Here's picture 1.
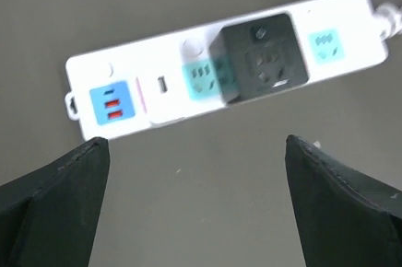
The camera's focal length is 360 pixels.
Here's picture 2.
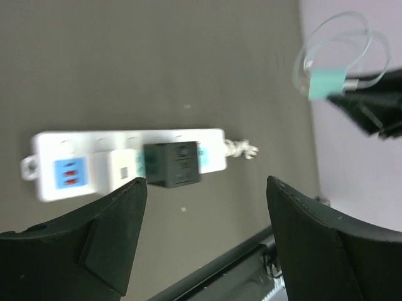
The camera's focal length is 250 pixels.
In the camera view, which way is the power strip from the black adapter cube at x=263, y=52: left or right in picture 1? left
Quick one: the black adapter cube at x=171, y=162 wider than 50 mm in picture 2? yes
